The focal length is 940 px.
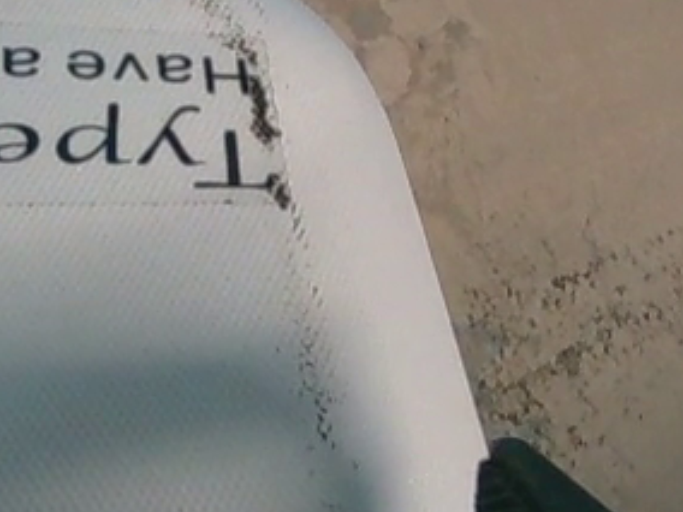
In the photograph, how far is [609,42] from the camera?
1.617 feet

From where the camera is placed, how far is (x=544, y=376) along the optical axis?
38.4 centimetres

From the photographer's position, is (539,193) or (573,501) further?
(539,193)

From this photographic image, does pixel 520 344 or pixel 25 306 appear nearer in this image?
pixel 25 306

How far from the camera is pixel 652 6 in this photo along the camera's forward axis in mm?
518

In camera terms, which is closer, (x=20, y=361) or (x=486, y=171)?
(x=20, y=361)

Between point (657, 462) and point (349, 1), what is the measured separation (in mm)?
244

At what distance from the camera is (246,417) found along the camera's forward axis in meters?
0.115

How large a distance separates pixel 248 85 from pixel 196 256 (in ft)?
0.101

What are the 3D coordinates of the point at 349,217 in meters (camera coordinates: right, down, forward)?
(0.001, -0.006, 0.134)

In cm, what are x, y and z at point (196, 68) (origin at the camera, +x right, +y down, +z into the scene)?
(-2.2, -2.8, 13.8)

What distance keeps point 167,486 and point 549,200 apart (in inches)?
13.47

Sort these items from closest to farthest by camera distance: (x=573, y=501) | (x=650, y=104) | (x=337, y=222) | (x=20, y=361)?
(x=573, y=501)
(x=20, y=361)
(x=337, y=222)
(x=650, y=104)

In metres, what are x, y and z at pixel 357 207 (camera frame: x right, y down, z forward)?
(0.002, -0.007, 0.135)

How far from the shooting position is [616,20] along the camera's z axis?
50.4 centimetres

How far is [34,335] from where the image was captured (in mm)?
112

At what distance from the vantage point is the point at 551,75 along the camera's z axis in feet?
1.537

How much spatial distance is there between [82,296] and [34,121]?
2.8cm

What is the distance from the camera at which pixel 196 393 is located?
11.5 centimetres

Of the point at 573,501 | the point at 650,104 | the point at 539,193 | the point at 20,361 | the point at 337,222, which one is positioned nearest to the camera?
the point at 573,501

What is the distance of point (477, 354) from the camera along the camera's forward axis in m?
0.379

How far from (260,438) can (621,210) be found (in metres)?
0.353

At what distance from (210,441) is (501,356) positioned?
28.1 centimetres
